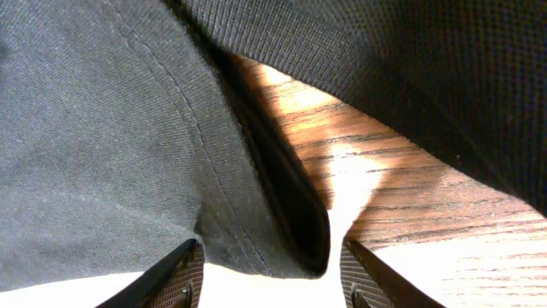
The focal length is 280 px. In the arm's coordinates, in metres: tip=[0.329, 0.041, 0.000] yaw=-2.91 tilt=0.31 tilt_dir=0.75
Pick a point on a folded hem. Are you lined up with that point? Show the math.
Folded hem: at (273, 215)
Where the gripper would land: (270, 254)
Offset right in the image ≈ 0.003 m
Offset up in the image ≈ 0.025 m
Image right, in the arm's axes = (cos(yaw), sin(yaw)) = (cos(-2.91), sin(-2.91)) = (-0.973, -0.230)
Image up, in the arm's axes = (-sin(yaw), cos(yaw)) = (0.230, -0.973)
Move = offset right × image right + offset up × image up = 0.003 × (-0.973, -0.230) + 0.025 × (0.230, -0.973) = (0.003, -0.025) m
New position = tip + move = (0.329, 0.041) + (0.003, -0.025) = (0.332, 0.016) m
Length of the move = √(0.003² + (-0.025)²) = 0.025 m
Lined up (within 0.02 m)? 0.025 ≥ 0.02, so no
